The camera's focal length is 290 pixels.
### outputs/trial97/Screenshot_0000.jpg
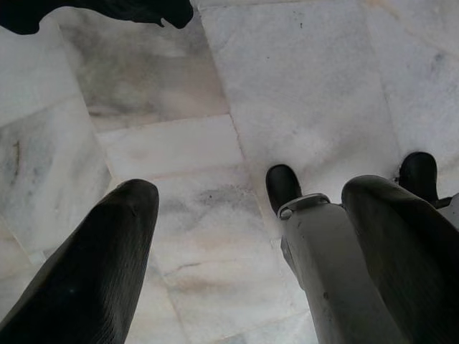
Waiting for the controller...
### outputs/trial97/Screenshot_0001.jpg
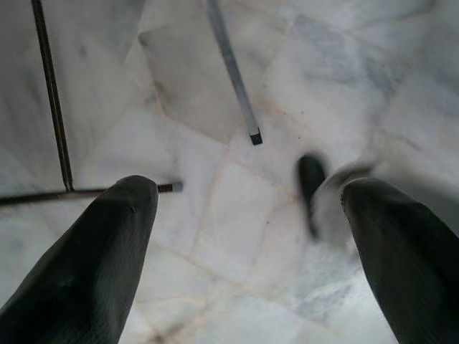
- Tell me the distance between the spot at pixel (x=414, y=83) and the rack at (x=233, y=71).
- It comes to 37.0 cm.
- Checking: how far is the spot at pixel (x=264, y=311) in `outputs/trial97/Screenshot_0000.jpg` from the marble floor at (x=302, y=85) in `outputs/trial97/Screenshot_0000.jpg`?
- ~50.8 cm
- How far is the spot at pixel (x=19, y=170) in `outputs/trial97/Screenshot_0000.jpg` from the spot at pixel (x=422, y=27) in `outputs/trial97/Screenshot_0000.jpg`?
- It's about 94.0 cm.
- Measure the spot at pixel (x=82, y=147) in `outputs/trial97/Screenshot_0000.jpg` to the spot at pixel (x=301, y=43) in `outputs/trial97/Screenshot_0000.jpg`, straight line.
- Around 53.2 cm.
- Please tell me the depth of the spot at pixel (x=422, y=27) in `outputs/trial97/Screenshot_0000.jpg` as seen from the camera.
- Its depth is about 58.3 cm.
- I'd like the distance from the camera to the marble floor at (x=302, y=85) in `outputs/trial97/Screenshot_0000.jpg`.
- 60.7 cm.
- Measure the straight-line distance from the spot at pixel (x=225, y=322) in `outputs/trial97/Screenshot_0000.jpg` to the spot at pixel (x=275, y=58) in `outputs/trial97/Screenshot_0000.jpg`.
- Estimated: 60.1 cm.
